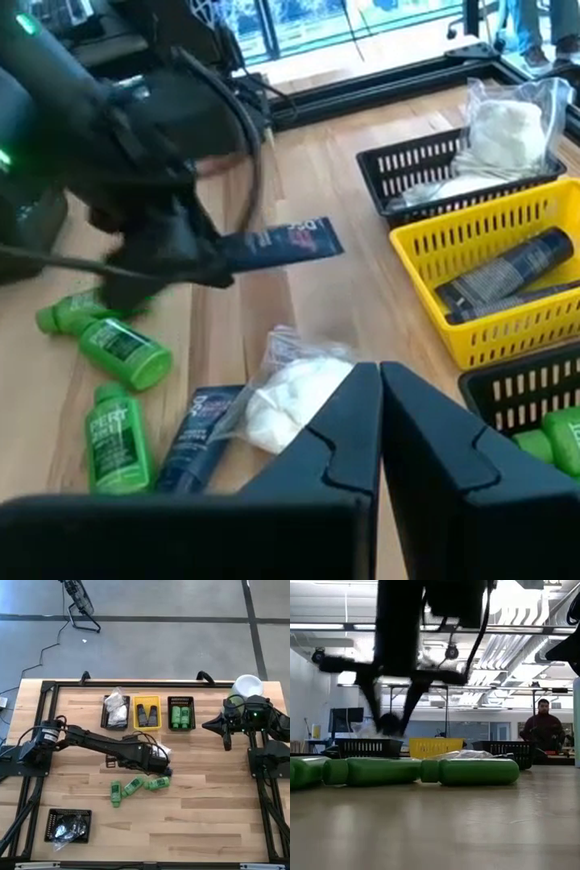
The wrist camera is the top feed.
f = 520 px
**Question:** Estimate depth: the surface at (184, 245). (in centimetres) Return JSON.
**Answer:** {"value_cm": 27.9}

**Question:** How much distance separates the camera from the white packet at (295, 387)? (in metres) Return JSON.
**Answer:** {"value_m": 0.329}

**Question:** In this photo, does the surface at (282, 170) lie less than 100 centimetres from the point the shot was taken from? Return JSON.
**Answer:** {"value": true}

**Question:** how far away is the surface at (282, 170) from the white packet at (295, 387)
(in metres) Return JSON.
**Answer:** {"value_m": 0.352}

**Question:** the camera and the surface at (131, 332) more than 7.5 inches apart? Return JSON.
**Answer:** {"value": true}

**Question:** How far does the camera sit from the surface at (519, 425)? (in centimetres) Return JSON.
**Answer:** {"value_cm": 28.7}

